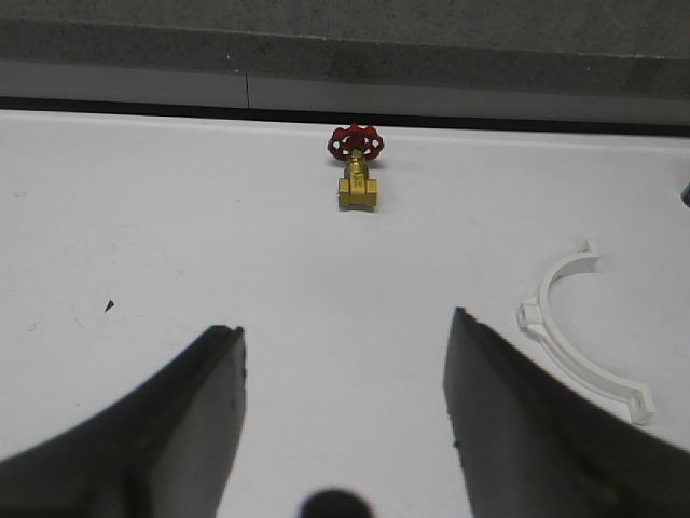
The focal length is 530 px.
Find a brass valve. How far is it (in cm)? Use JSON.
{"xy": [353, 145], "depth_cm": 49.2}
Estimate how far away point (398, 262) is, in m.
0.44
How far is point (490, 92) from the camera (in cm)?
53.5
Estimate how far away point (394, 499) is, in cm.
31.9
